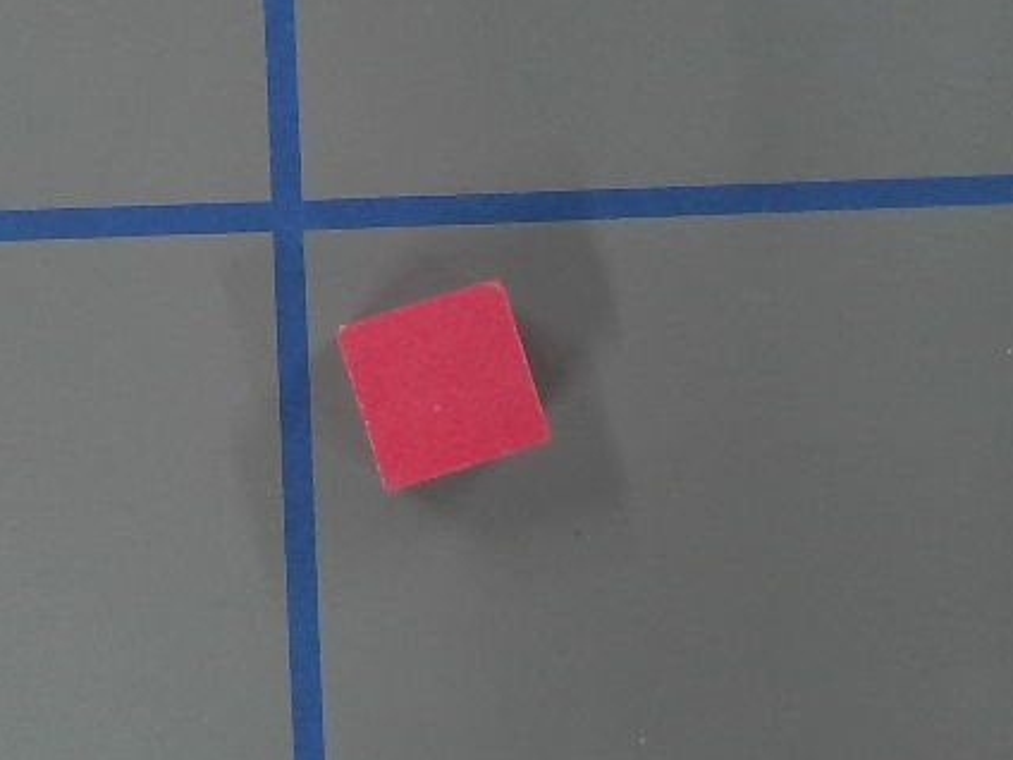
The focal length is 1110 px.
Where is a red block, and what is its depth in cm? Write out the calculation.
Position in the image: (436, 366)
Edge pixels: (361, 410), (526, 358)
Span in pixels = √((526 − 361)² + (410 − 358)²) = 173 px
Actual span ≈ 4.8 cm
Distance from the camera = focal length × actual span / span in pixels = 1110 × 4.8 / 173 = 30.8 cm
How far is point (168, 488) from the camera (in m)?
0.358
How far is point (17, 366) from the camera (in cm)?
35.5
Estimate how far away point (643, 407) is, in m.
0.366
